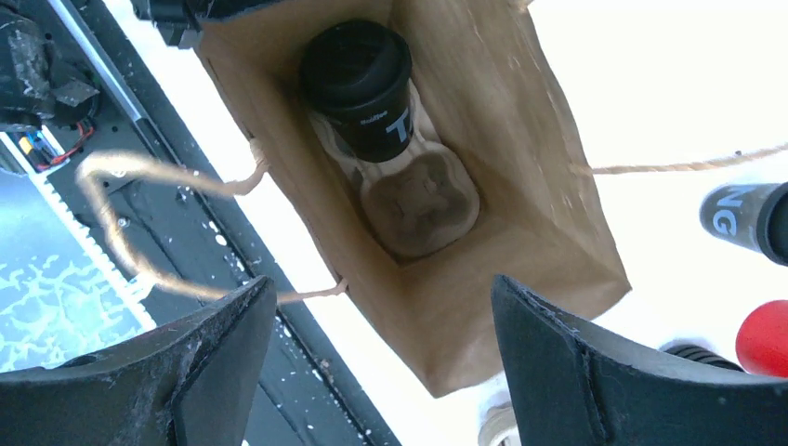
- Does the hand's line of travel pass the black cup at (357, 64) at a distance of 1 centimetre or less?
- No.
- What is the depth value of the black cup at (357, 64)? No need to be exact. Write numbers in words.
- Twenty-eight centimetres.
